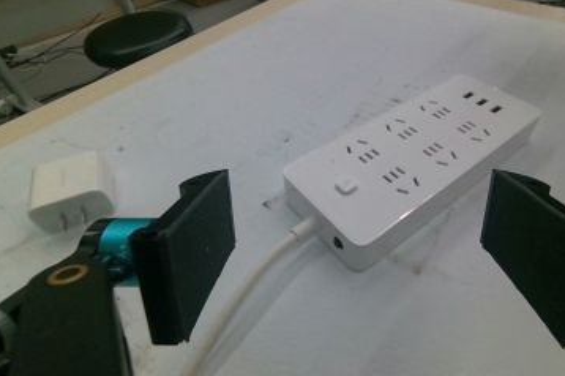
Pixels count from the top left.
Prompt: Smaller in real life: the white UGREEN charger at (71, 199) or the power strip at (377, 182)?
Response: the white UGREEN charger

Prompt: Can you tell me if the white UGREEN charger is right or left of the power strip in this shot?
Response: left

